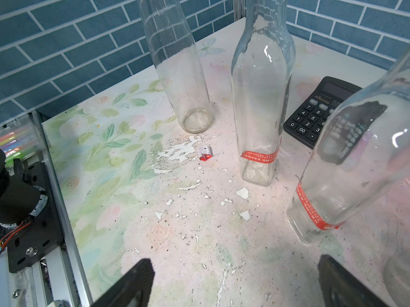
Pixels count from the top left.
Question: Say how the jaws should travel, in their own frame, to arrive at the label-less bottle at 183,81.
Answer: 8.2 centimetres left, 6.9 centimetres up and 26.0 centimetres forward.

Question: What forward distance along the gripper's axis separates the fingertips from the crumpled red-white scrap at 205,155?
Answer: ~25.4 centimetres.

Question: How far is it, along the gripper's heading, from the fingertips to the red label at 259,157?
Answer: ~15.8 centimetres.

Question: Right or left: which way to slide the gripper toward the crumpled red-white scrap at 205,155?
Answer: Left.

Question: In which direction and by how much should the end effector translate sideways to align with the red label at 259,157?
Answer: 3.8 centimetres right.

